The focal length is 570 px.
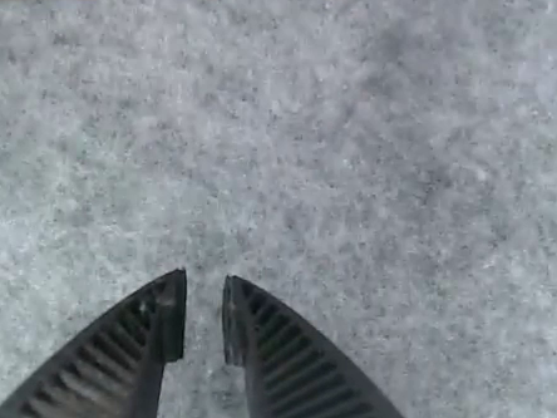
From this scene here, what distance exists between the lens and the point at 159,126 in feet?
0.57

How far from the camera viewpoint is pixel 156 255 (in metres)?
0.17

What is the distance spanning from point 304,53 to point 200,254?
7.2 centimetres

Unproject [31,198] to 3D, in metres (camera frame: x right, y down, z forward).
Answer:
(-0.073, -0.003, 0.164)

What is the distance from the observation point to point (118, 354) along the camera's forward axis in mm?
101

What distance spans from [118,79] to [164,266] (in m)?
0.06

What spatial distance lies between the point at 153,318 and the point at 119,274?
0.06m

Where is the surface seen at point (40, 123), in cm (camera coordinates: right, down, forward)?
(-7.2, -2.6, 16.7)

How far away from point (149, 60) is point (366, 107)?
0.231 ft

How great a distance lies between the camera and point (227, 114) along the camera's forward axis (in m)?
0.18

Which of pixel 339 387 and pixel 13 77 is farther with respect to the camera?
pixel 13 77

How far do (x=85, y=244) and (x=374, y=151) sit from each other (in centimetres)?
9.4

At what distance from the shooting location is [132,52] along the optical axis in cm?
17.4

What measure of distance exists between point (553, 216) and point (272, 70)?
0.10m

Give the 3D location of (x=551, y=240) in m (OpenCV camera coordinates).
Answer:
(0.086, 0.010, 0.190)

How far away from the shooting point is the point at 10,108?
0.544ft

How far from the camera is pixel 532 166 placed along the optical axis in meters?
0.19

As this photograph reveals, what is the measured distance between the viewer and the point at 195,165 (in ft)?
0.57

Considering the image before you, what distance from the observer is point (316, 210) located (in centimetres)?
17.9

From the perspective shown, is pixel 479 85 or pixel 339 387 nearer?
pixel 339 387
